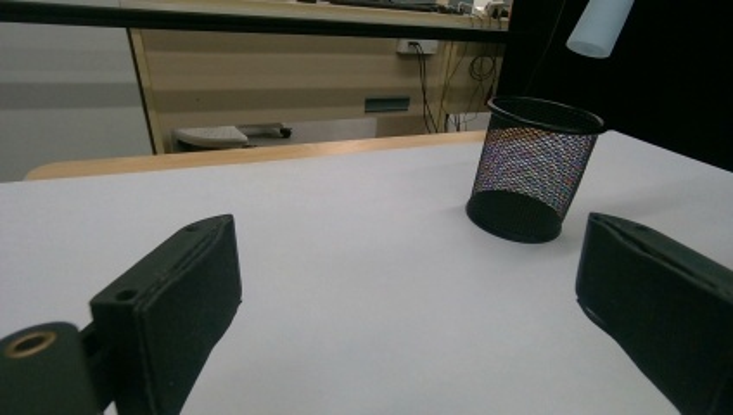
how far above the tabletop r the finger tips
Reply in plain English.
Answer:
The drop is 0.102 m.
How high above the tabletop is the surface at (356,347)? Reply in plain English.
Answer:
It's 0.000 m up.
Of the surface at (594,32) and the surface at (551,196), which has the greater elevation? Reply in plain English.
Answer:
The surface at (594,32) is higher.
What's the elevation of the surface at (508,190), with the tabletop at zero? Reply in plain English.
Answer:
Its height is 0.040 m.
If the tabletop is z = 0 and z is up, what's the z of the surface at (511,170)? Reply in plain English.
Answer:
It's 0.057 m up.
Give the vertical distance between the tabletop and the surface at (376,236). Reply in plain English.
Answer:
Its height is 0.000 m.
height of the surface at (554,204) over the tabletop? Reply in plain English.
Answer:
Its height is 0.035 m.
